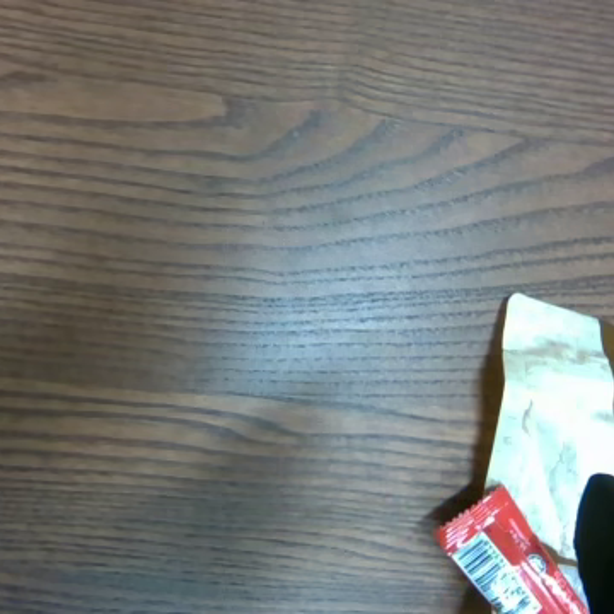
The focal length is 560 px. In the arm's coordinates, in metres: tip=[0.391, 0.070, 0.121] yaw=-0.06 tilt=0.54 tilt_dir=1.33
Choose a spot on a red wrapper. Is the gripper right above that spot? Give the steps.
Red wrapper: pixel (493, 548)
Where the gripper would land: (242, 417)
Gap right in the image ≈ 0.096 m
Gap up in the image ≈ -0.048 m
Image right, in the arm's axes = (cos(yaw), sin(yaw)) = (cos(-0.06), sin(-0.06)) = (0.998, -0.060)
Image up, in the arm's axes = (-sin(yaw), cos(yaw)) = (0.060, 0.998)
Move = gap right * image right + gap up * image up = 0.096 * (0.998, -0.060) + (-0.048) * (0.060, 0.998) = (0.093, -0.054) m
New position = tip + move = (0.391, 0.070) + (0.093, -0.054) = (0.484, 0.016) m
Distance to move = sqrt(0.093^2 + (-0.054)^2) = 0.108 m
Lined up (within 0.02 m)? 0.108 >= 0.02, so no
